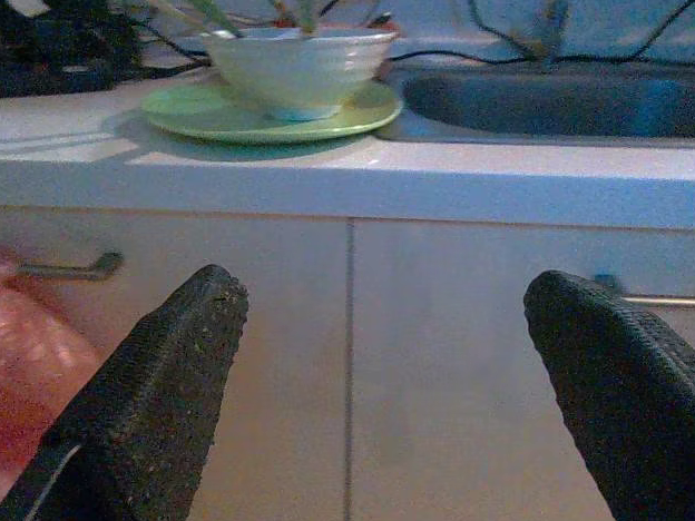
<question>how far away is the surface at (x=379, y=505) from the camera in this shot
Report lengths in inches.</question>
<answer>That's 20.5 inches.</answer>
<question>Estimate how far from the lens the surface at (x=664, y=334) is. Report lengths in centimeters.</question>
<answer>Close to 7.1 centimeters.</answer>
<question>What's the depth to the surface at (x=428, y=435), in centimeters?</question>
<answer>It's roughly 44.7 centimeters from the lens.</answer>
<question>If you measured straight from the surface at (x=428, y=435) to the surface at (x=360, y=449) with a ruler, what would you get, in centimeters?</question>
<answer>Looks like 7.3 centimeters.</answer>
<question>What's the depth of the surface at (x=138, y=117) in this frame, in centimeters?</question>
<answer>42.1 centimeters.</answer>
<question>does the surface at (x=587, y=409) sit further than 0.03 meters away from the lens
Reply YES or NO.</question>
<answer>YES</answer>
